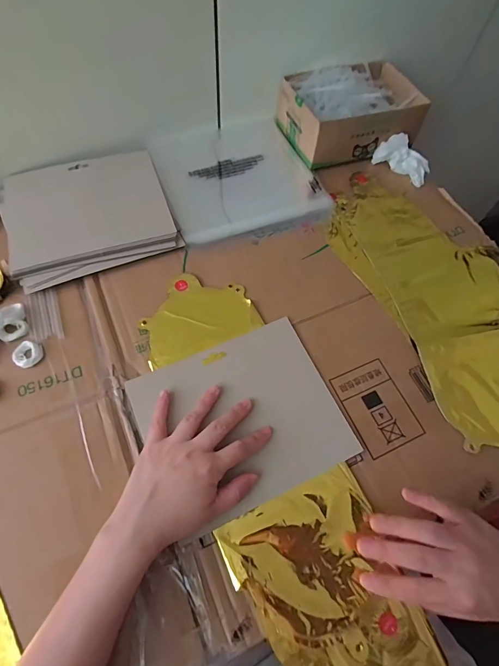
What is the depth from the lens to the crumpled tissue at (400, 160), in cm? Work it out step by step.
Edges: (378, 146), (429, 173)
Real size across the view: about 8.4 cm
Size in pixels = sqrt((429 - 378)^2 + (173 - 146)^2) = 58 px
Focal length: about 360 px
Depth = focal length * real size / size in pixels = 360 * 8.4 / 58 = 52.1 cm
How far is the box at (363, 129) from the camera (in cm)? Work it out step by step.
Edges: (278, 126), (427, 98)
Real size across the view: about 23.2 cm
Size in pixels = sqrt((427 - 278)^2 + (126 - 98)^2) = 152 px
Depth = focal length * real size / size in pixels = 360 * 23.2 / 152 = 54.9 cm
